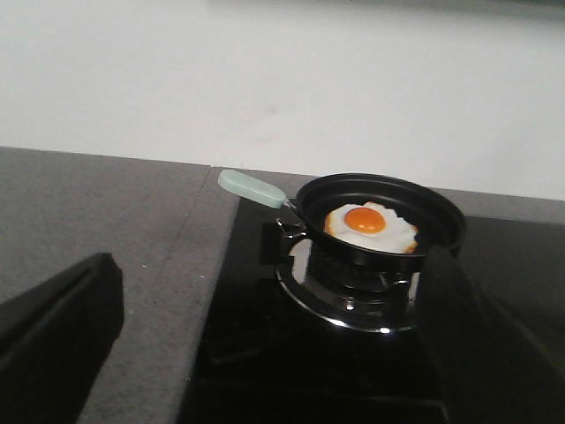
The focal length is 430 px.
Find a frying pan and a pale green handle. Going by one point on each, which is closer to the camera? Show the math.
Frying pan: pixel (438, 220), depth ≈ 44.9 cm
Pale green handle: pixel (234, 181), depth ≈ 38.5 cm
Depths: 38.5 < 44.9
Closer: pale green handle
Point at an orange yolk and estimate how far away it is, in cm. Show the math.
Position in the image: (364, 220)
Edge pixels: (348, 213), (383, 228)
Size in pixels = √((383 - 348)² + (228 - 213)²) = 38 px
Real size ≈ 3.7 cm
Distance = focal length · real size / size in pixels = 430 · 3.7 / 38 = 41.9 cm
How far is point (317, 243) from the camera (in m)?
0.395
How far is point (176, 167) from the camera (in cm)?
69.5
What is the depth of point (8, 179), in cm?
60.1
